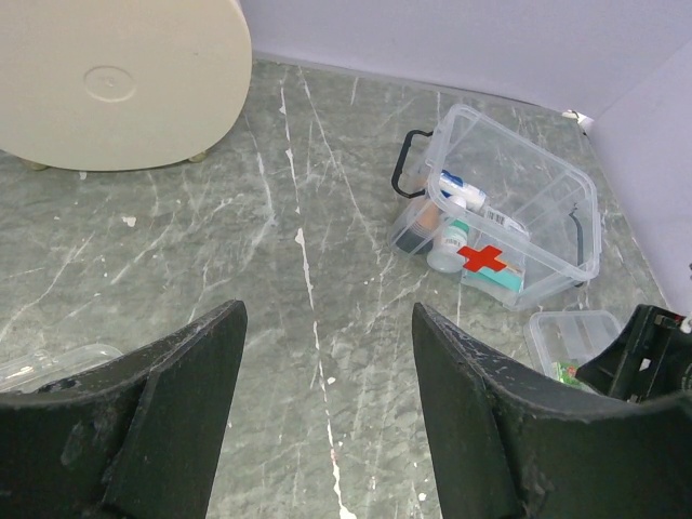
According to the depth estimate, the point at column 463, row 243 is 48 centimeters from the camera.
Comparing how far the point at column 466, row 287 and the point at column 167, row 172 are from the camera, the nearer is the point at column 167, row 172.
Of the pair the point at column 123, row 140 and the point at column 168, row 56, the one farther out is the point at column 123, row 140.
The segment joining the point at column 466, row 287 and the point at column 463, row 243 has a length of 9 centimeters.
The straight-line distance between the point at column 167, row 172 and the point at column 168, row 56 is 16 centimeters.
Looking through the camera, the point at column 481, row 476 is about 8 centimeters away.
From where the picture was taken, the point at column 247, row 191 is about 49 centimeters away.
